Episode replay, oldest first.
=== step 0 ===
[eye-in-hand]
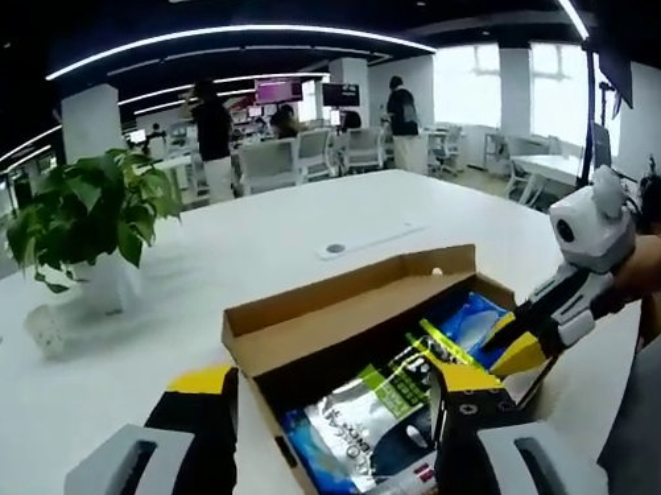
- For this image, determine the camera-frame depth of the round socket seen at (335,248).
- I'd estimate 23.5 in.
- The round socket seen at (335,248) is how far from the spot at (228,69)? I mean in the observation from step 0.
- approx 258.6 in
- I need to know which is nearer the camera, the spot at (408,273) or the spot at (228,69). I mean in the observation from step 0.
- the spot at (408,273)
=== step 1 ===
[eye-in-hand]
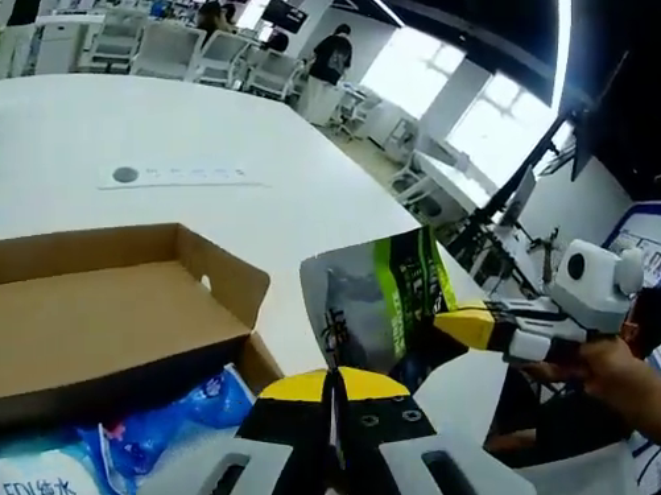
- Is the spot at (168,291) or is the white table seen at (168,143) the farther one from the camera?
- The white table seen at (168,143) is further away.
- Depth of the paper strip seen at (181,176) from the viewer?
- Somewhere near 15.1 in.
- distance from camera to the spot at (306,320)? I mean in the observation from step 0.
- Its depth is about 13.7 in.
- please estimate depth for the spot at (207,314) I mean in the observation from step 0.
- That's 16.4 in.
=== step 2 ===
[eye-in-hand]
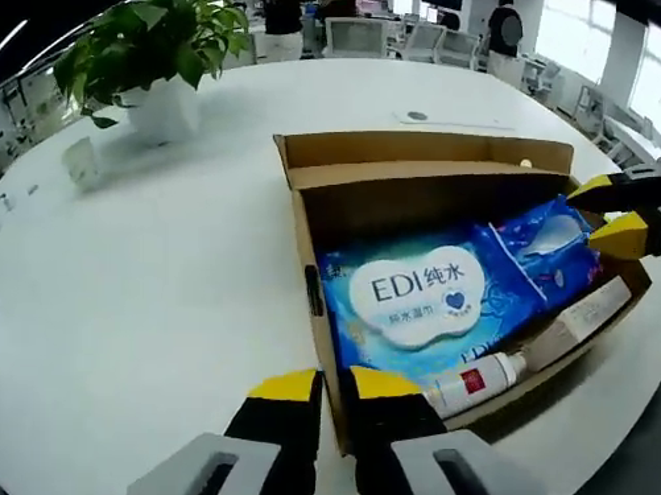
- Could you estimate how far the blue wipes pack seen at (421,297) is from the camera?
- Its depth is about 7.6 in.
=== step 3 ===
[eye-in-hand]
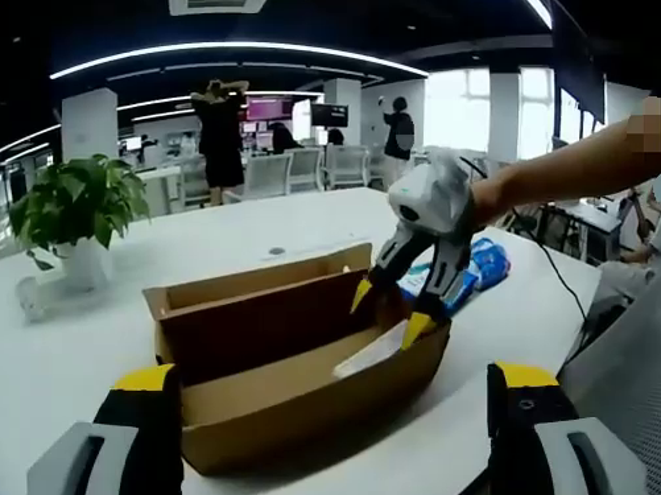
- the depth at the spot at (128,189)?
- Somewhere near 20.2 in.
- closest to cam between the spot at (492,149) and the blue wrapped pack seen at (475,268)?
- It looks like the blue wrapped pack seen at (475,268) is nearer.
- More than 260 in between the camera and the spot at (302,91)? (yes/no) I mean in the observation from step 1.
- no
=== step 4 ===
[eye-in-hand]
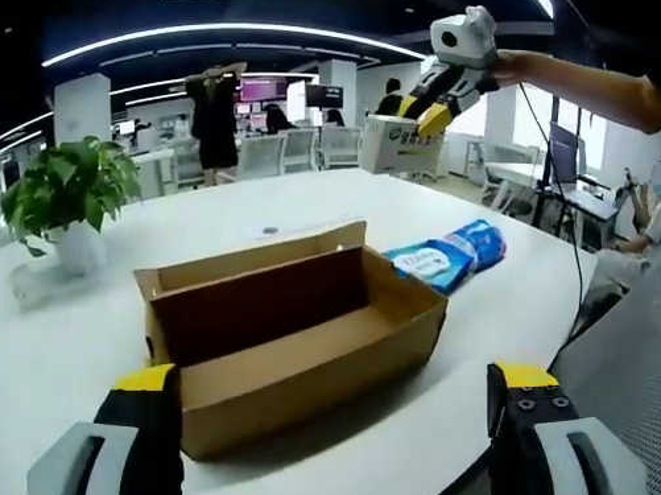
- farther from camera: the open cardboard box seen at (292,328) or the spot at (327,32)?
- The spot at (327,32) is the farther one.
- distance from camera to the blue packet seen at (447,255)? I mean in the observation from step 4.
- The blue packet seen at (447,255) sits about 18.8 in away.
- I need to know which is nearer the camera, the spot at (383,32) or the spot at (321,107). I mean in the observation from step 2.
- The spot at (321,107) is closer to the camera.
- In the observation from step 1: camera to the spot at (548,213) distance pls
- 133.7 in from the camera.
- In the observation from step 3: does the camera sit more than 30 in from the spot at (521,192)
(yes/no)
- no
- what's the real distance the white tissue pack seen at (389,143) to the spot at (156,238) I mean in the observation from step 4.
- roughly 24.4 in
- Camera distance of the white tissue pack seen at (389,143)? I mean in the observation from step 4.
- It's 11.0 in away.
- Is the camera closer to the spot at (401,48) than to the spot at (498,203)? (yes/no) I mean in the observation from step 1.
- no
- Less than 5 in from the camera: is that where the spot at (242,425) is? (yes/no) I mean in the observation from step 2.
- yes
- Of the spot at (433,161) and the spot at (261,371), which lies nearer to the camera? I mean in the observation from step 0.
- It looks like the spot at (261,371) is nearer.
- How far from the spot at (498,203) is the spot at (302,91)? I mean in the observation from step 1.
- ~129.4 in
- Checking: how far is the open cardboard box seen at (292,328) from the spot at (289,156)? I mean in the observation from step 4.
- About 105.1 in, straight-line.
